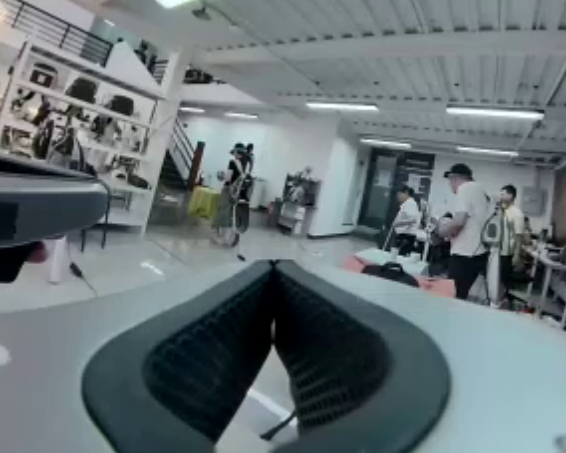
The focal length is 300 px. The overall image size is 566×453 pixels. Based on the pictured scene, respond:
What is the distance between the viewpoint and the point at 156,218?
4.54 m

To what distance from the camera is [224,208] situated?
439.8cm

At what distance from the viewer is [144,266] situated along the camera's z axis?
299.1 centimetres

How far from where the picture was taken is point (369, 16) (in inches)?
91.32

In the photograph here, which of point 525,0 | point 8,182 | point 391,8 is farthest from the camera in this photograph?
point 391,8

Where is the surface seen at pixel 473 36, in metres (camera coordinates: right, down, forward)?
(1.804, -1.584, 2.110)

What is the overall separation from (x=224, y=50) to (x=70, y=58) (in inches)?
87.31

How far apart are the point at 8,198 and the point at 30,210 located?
0.01 meters

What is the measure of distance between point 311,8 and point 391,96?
2.58 m

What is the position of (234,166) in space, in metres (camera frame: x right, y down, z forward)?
(-0.701, -0.830, 4.240)

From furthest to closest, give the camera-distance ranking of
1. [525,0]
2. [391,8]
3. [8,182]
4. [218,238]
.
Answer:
[218,238]
[391,8]
[525,0]
[8,182]

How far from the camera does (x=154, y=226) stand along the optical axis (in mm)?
4373

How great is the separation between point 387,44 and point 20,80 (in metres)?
3.85

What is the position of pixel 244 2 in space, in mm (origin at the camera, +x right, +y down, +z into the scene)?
(-407, -2251, 2482)

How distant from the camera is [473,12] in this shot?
1.85 metres

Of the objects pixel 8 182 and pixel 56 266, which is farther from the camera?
pixel 56 266

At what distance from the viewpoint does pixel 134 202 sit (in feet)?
13.60

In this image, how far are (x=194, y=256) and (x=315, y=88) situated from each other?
3327 millimetres

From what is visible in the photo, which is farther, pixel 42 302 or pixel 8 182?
pixel 42 302

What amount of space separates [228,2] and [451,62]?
2.67m

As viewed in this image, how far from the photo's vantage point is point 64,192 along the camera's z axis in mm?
148

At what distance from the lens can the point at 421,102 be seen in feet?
14.10

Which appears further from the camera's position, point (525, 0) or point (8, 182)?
point (525, 0)
